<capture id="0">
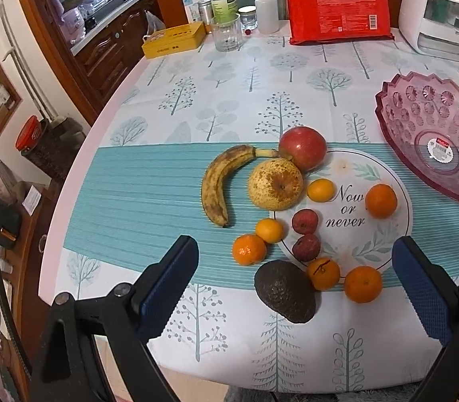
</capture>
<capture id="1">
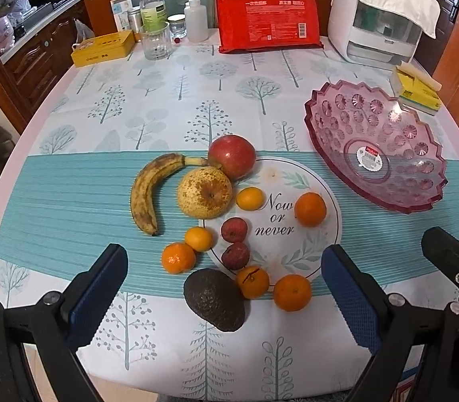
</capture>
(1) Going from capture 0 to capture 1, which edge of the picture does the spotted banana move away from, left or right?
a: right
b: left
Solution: a: right
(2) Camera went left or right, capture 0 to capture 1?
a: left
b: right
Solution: b: right
